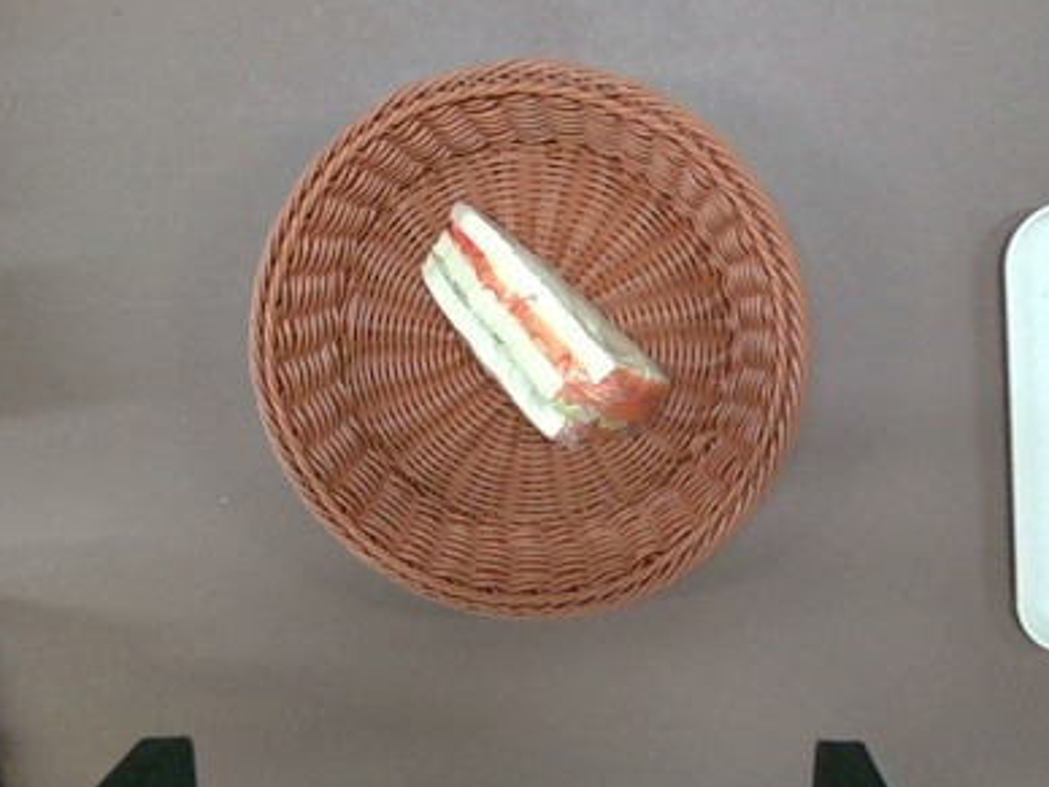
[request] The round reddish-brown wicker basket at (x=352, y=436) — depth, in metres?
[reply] 0.595 m.
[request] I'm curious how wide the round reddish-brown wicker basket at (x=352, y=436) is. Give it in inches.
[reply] 11.5 in.
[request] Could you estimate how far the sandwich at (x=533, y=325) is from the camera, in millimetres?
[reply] 503 mm.
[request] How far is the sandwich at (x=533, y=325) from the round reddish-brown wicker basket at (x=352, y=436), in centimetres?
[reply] 15.2 cm.
